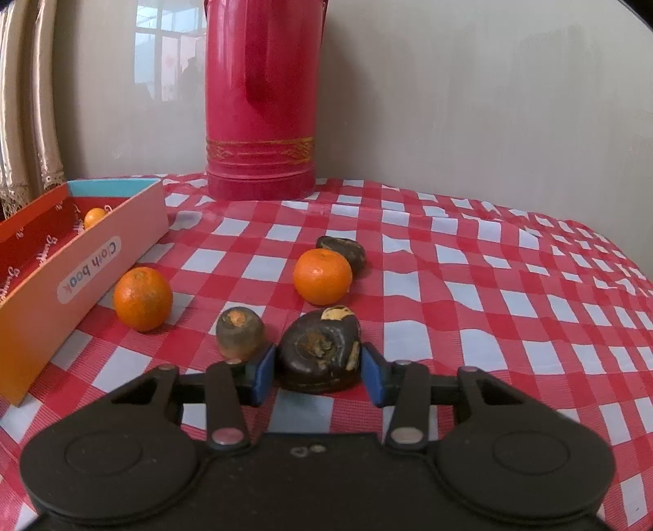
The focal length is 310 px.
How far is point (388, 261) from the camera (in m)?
0.263
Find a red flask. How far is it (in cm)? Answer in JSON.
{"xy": [261, 102], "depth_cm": 28.4}
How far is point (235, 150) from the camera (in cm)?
31.9
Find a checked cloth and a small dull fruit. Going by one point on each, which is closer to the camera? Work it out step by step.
Checked cloth: pixel (509, 294), depth ≈ 23.2 cm
Small dull fruit: pixel (240, 333), depth ≈ 15.7 cm
Compare the depths: 15.7 < 23.2
Closer to the camera: small dull fruit
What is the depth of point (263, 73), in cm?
25.3
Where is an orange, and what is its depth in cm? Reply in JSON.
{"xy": [143, 297], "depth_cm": 16.4}
